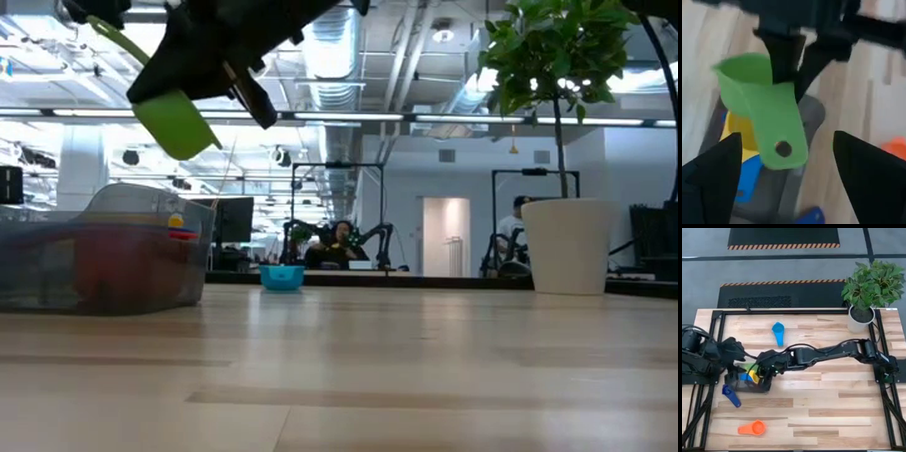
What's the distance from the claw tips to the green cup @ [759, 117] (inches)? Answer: 1.5 inches
